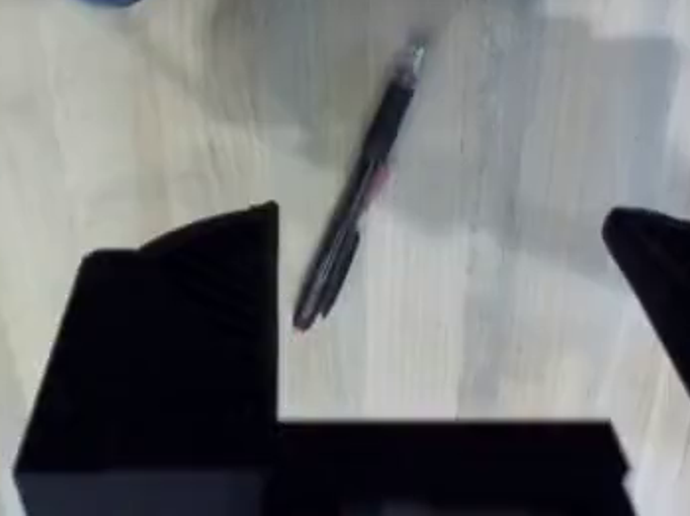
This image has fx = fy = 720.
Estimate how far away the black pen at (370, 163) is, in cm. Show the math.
Real span ≈ 14.6 cm
Endpoints: (304, 329), (421, 37)
Apparent span = √((421 - 304)² + (329 - 37)²) = 315 px
Distance = focal length × real span / apparent span = 720 × 14.6 / 315 = 33.4 cm
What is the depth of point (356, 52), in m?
0.294
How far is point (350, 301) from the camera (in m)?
0.342
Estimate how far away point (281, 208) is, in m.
0.326
